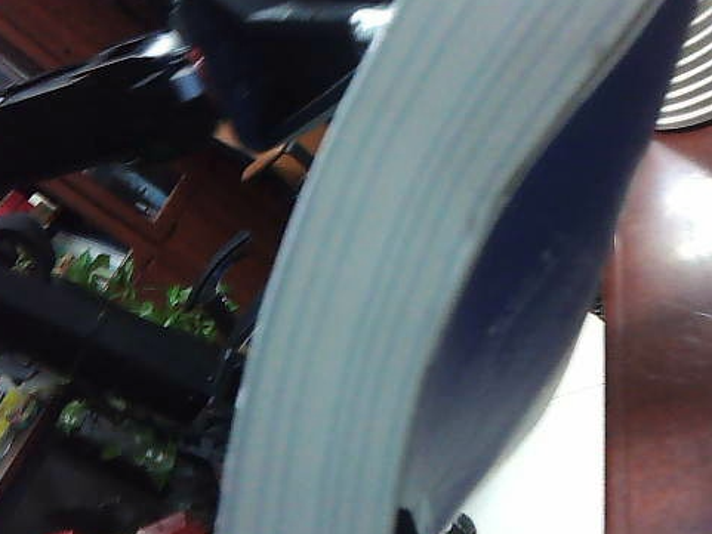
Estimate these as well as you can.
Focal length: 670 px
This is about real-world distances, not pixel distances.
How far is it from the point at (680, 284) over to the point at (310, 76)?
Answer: 30.1 cm
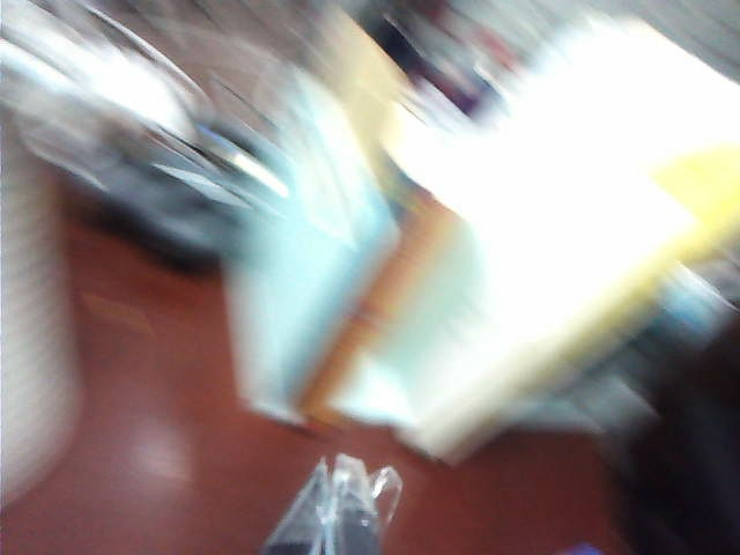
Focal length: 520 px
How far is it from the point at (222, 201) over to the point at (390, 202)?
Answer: 26.2 cm
